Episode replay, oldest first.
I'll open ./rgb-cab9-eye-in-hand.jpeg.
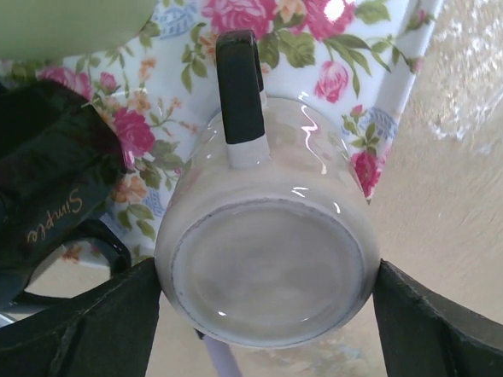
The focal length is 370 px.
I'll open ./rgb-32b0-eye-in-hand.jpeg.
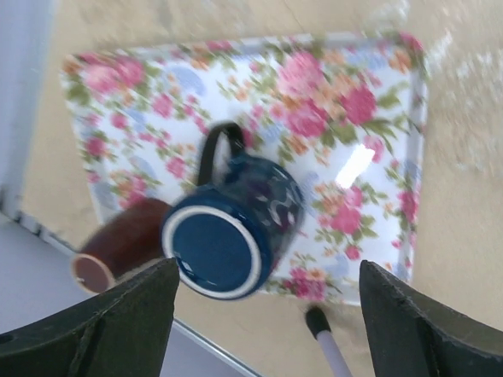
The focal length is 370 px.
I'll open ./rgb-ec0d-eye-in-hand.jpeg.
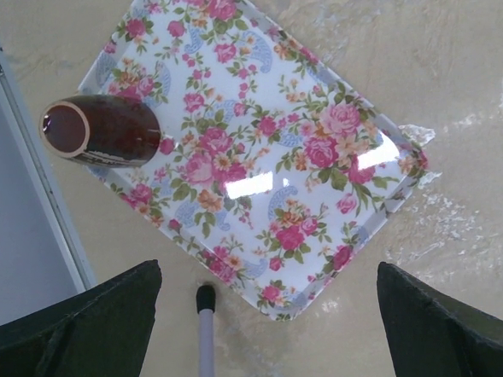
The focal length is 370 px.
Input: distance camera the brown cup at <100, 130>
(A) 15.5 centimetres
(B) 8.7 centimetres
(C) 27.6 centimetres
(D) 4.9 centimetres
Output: C
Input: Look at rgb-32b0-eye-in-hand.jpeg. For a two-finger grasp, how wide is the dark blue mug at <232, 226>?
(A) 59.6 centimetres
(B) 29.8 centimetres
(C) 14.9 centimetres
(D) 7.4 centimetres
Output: D
